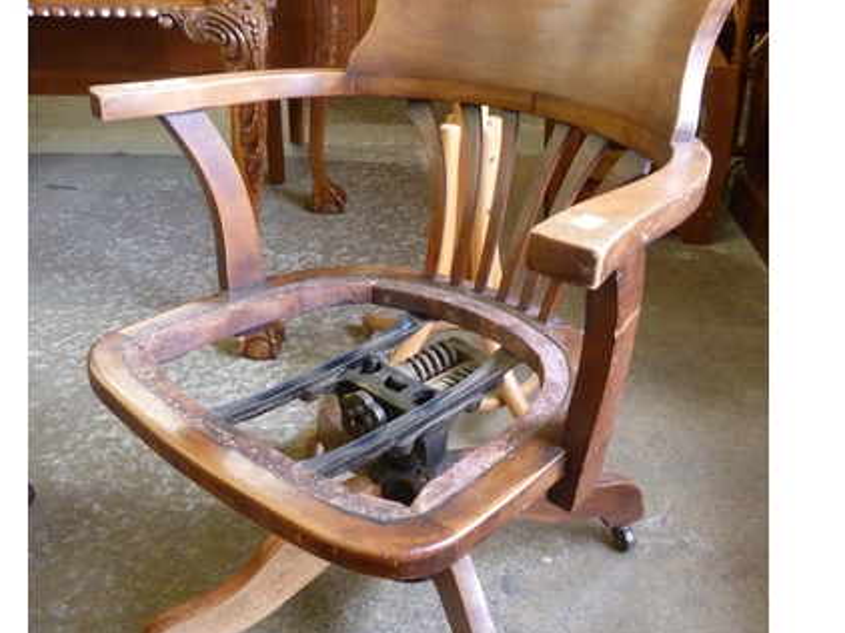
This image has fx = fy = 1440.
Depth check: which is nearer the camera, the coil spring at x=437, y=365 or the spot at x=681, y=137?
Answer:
The spot at x=681, y=137 is the nearer one.
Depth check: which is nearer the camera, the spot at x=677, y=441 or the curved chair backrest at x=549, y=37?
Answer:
The curved chair backrest at x=549, y=37 is the nearer one.
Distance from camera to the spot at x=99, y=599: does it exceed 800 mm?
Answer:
Yes.
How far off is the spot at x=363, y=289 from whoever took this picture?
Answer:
Estimated at 1756 mm.
